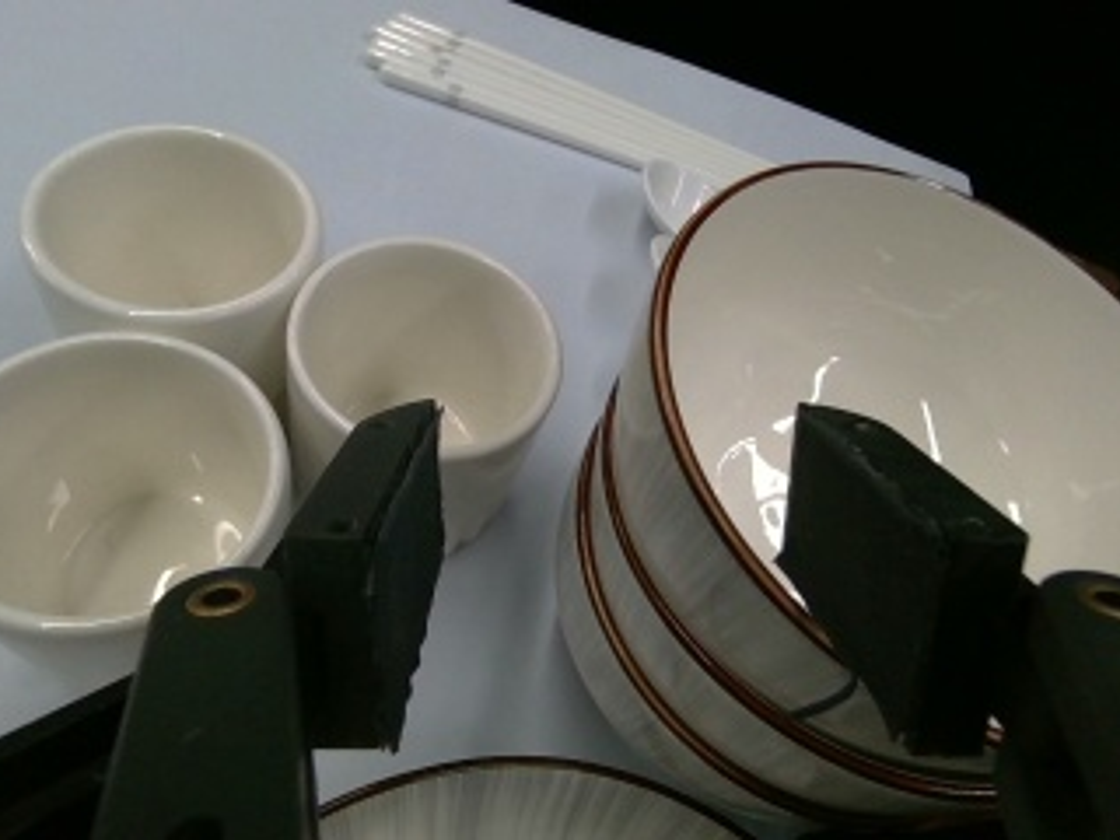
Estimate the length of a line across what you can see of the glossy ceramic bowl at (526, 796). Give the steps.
Real size ≈ 7.2 cm
Edges: (337, 798), (691, 798)
Size in pixels = 691 - 337 = 354 px
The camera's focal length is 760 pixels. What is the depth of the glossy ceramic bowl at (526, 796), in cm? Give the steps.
Depth = focal length · real size / size in pixels = 760 · 7.2 / 354 = 15.5 cm
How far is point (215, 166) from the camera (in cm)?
19.2
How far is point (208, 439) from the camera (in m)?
0.172
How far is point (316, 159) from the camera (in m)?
0.290
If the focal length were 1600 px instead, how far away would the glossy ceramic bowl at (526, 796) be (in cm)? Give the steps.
Depth = focal length · real size / size in pixels = 1600 · 7.2 / 354 = 32.5 cm
